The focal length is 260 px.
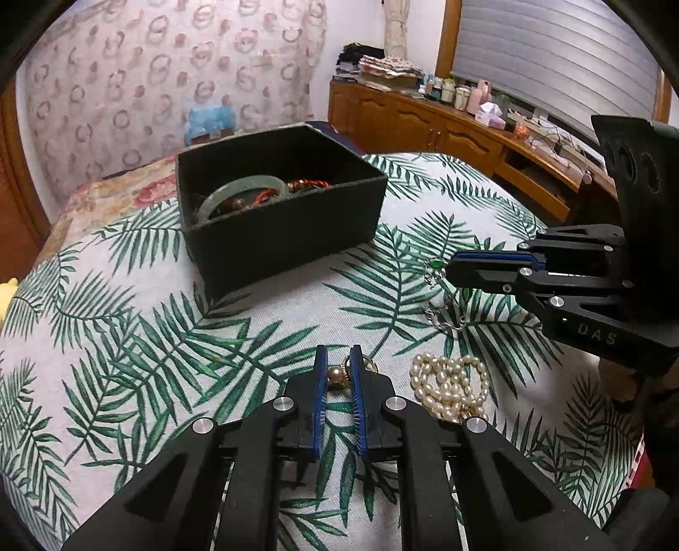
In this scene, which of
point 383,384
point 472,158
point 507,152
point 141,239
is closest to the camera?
point 383,384

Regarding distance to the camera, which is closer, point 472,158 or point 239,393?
point 239,393

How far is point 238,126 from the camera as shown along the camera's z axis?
1576mm

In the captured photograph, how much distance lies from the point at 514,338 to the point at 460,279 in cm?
6.9

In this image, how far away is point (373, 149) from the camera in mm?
1628

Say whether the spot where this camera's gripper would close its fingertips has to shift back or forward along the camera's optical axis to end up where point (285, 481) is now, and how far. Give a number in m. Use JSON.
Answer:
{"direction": "back", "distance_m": 0.036}

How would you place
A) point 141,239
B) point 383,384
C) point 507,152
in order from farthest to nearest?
point 507,152
point 141,239
point 383,384

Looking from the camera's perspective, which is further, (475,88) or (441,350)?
(475,88)

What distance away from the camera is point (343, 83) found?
1.550m

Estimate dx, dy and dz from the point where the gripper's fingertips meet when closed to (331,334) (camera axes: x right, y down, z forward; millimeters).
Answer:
(-4, -9, 16)

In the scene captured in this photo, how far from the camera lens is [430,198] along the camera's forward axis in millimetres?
256

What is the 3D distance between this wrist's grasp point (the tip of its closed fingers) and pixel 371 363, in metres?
0.018

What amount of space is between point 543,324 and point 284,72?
84.53 inches

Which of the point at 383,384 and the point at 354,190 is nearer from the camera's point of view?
the point at 383,384

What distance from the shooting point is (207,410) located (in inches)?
4.36

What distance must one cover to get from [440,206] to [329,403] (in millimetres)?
220

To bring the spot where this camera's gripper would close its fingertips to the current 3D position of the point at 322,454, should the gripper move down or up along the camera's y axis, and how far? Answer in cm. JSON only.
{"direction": "down", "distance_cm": 4.3}

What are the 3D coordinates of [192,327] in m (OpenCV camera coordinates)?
(-0.089, 0.023, 0.139)

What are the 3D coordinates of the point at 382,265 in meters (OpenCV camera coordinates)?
(0.031, -0.016, 0.185)

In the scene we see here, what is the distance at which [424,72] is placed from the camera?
1.311 meters

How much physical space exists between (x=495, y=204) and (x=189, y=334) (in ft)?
1.128

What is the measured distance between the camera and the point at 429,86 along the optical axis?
4.249 feet

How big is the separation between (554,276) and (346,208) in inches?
4.99

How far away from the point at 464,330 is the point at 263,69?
209.4 centimetres

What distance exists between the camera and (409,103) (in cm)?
119.1

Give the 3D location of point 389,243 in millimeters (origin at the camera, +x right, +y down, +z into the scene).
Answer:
(39, -36, 201)

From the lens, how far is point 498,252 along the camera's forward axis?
5.20 inches
